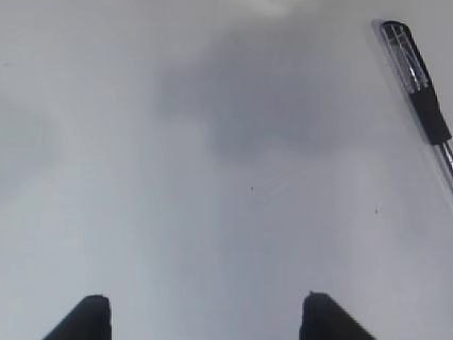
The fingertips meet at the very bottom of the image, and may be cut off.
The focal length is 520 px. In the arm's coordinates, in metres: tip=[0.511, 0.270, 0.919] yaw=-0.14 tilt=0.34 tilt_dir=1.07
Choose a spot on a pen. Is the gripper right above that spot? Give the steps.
Pen: at (406, 58)
Where the gripper would land: (166, 243)
Gap right in the image ~ 0.123 m
Gap up in the image ~ 0.094 m
Image right, in the arm's axes = (cos(yaw), sin(yaw)) = (cos(-0.14), sin(-0.14)) = (0.990, -0.140)
Image up, in the arm's axes = (-sin(yaw), cos(yaw)) = (0.140, 0.990)
Move = gap right * image right + gap up * image up = 0.123 * (0.990, -0.140) + 0.094 * (0.140, 0.990) = (0.135, 0.076) m
Target = tip + move = (0.511, 0.270) + (0.135, 0.076) = (0.646, 0.346) m
Distance to move = sqrt(0.135**2 + 0.076**2) = 0.155 m
Lined up (within 0.02 m)? 0.155 >= 0.02, so no
